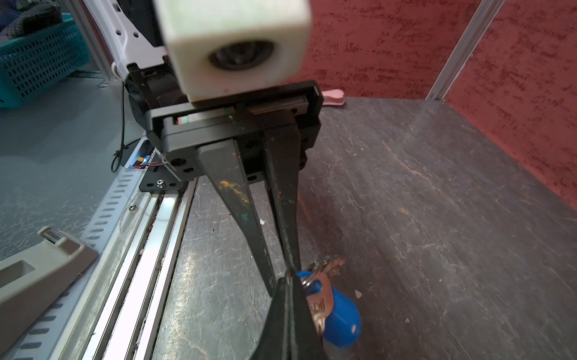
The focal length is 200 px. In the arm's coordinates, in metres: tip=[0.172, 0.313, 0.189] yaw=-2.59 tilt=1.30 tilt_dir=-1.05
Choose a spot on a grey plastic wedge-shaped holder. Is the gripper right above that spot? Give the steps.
Grey plastic wedge-shaped holder: pixel (63, 264)
Going straight down, the gripper lands at: (271, 358)
Gap right in the picture: about -0.237 m
Gap up in the picture: about 0.066 m
Picture right, in the arm's axes = (cos(yaw), sin(yaw)) = (cos(-2.59), sin(-2.59)) = (-0.852, -0.524)
Picture up, in the arm's axes = (-sin(yaw), cos(yaw)) = (0.524, -0.852)
Move = gap right * picture right + gap up * picture up = -0.237 * (-0.852, -0.524) + 0.066 * (0.524, -0.852) = (0.237, 0.068) m
Goal = tip + move = (0.172, 0.313) + (0.237, 0.068) = (0.409, 0.381) m
Distance to move = sqrt(0.237^2 + 0.068^2) = 0.247 m
Lined up (within 0.02 m)? 0.247 >= 0.02, so no
